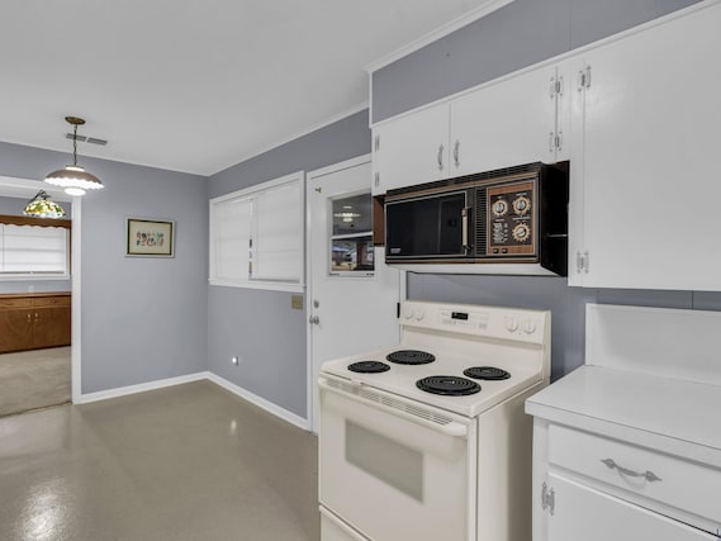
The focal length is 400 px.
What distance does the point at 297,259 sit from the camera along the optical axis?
351 cm

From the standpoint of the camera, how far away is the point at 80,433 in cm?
328

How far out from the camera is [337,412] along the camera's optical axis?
1.77 meters

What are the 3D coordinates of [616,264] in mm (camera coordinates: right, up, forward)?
(874, 22, 1354)

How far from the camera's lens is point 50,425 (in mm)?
3475

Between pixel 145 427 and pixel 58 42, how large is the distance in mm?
2804

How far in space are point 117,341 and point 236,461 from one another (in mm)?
2244

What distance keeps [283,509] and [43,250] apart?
6.83m

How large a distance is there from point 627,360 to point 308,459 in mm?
2138

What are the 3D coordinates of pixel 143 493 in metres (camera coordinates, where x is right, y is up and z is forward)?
(-1.29, -1.33, 2.43)

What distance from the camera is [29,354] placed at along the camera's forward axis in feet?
20.1

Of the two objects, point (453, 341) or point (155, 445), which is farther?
point (155, 445)

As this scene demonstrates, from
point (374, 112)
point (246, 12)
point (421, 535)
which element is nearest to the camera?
point (421, 535)

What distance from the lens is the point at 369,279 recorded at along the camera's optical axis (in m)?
2.74

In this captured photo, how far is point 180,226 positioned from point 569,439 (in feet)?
14.6

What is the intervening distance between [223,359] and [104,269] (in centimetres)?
150

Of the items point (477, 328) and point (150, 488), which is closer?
point (477, 328)

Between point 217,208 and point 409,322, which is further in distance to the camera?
point 217,208

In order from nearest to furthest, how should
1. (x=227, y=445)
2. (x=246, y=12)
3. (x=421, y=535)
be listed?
1. (x=421, y=535)
2. (x=246, y=12)
3. (x=227, y=445)

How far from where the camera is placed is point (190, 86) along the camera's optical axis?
8.33ft

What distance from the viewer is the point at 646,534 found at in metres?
1.07

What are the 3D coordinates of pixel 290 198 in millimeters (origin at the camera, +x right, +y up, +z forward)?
(-611, 637, 3565)

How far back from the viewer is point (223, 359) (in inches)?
177
